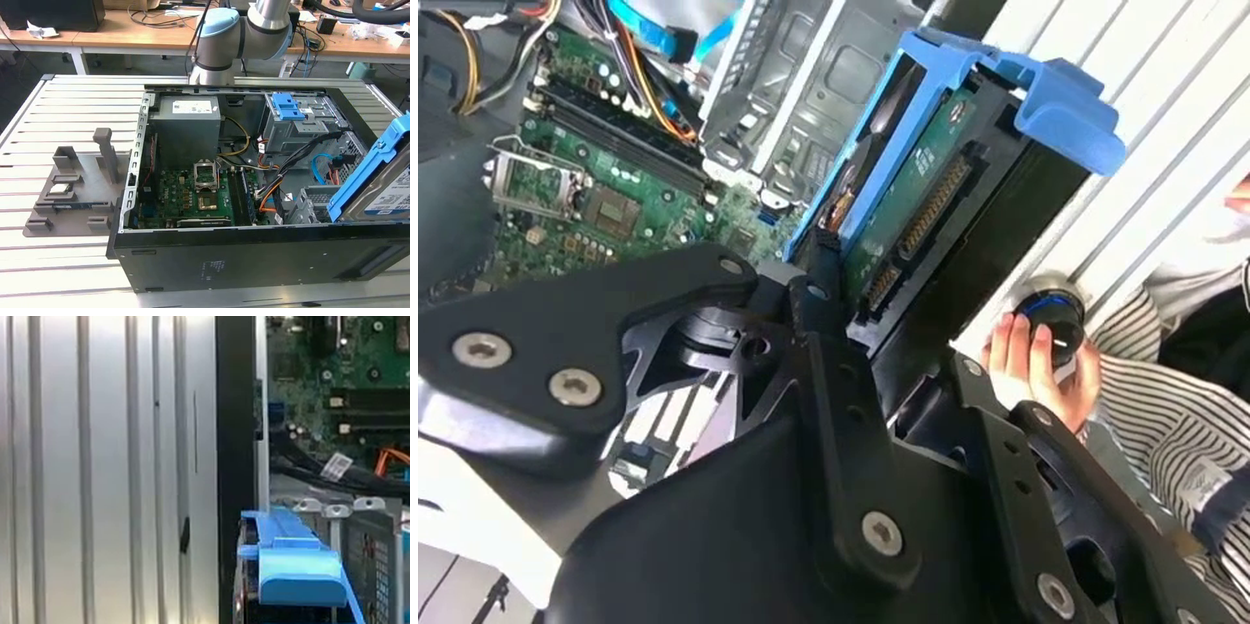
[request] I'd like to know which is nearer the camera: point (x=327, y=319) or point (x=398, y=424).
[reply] Point (x=327, y=319).
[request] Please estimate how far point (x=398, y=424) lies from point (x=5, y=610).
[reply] 13.7 inches.
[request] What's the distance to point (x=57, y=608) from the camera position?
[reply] 18.2 inches.
